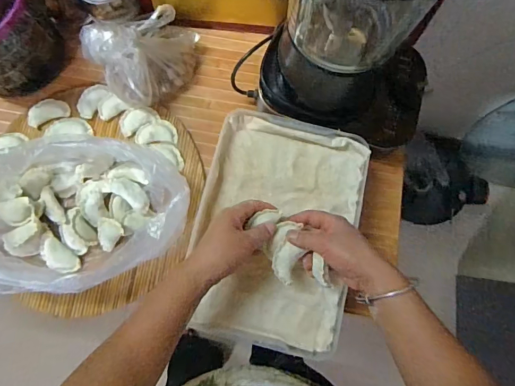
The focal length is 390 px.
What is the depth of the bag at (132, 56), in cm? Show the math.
Endpoints: (83, 55), (197, 55)
Real span ≈ 18.4 cm
Span in the image = 197 - 83 = 114 px
Distance = focal length · real span / span in the image = 390 · 18.4 / 114 = 62.9 cm
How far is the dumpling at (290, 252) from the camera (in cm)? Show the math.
Endpoints: (297, 223), (280, 281)
Real span ≈ 7.7 cm
Span in the image = √((297 - 280)² + (281 - 223)²) = 60 px
Distance = focal length · real span / span in the image = 390 · 7.7 / 60 = 50.0 cm
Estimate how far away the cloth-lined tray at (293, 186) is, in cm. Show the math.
Endpoints: (290, 118), (249, 345)
Real span ≈ 32.6 cm
Span in the image = √((290 - 249)² + (345 - 118)²) = 231 px
Distance = focal length · real span / span in the image = 390 · 32.6 / 231 = 55.0 cm
